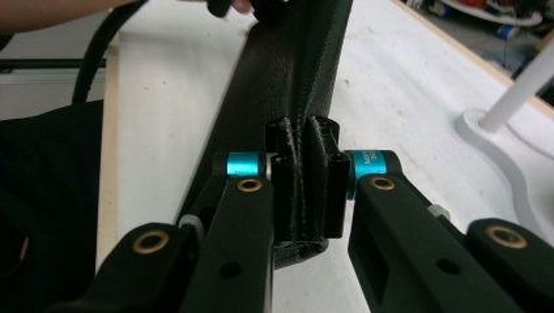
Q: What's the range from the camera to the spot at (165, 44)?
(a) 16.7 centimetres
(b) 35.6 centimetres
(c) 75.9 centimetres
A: (b) 35.6 centimetres
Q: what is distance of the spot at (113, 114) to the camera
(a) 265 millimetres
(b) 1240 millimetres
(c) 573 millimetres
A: (a) 265 millimetres
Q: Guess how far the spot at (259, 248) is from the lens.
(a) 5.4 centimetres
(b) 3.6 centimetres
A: (a) 5.4 centimetres
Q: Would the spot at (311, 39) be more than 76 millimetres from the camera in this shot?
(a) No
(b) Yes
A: (b) Yes
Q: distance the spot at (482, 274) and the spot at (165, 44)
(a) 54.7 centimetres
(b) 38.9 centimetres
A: (b) 38.9 centimetres
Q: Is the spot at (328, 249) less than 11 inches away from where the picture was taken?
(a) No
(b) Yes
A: (b) Yes
